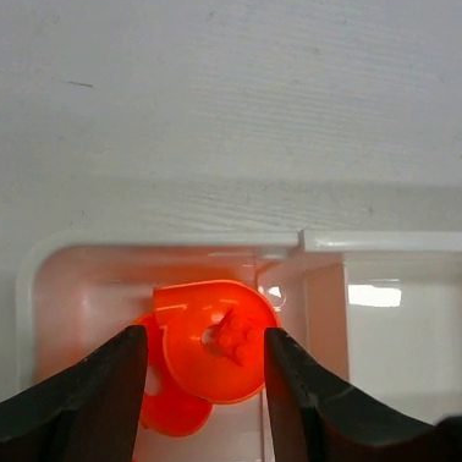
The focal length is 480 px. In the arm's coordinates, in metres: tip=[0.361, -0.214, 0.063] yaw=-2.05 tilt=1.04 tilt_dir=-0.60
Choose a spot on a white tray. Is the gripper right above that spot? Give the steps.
White tray: pixel (445, 324)
Going straight down, the gripper lands at: (197, 339)
Offset right in the image ≈ 0.118 m
Offset up in the image ≈ 0.007 m
Image right, in the arm's axes = (cos(yaw), sin(yaw)) = (cos(-2.05), sin(-2.05)) = (-0.461, -0.887)
Image up, in the arm's axes = (-sin(yaw), cos(yaw)) = (0.887, -0.461)
Move = offset right × image right + offset up × image up = 0.118 × (-0.461, -0.887) + 0.007 × (0.887, -0.461) = (-0.048, -0.108) m
New position = tip + move = (0.361, -0.214) + (-0.048, -0.108) = (0.313, -0.322) m
Distance to move = √((-0.048)² + (-0.108)²) = 0.118 m
Lined up (within 0.02 m)? 0.118 ≥ 0.02, so no
